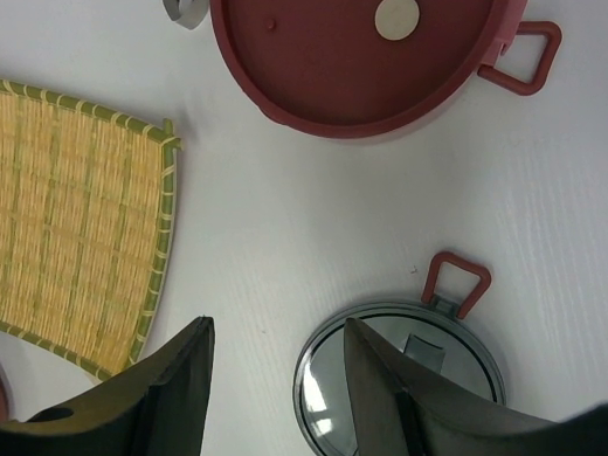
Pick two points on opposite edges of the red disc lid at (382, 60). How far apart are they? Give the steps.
Real span: about 12.5 cm
Endpoints: (226, 60), (479, 60)
Span in pixels = 479 - 226 = 253 px
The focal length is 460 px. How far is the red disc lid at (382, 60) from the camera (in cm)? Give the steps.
Distance = focal length * real span / span in pixels = 460 * 12.5 / 253 = 22.7 cm
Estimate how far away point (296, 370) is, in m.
0.336
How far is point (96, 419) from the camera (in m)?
0.071
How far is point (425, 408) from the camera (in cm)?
7.7
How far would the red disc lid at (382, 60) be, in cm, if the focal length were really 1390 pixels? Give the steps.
Distance = focal length * real span / span in pixels = 1390 * 12.5 / 253 = 68.7 cm
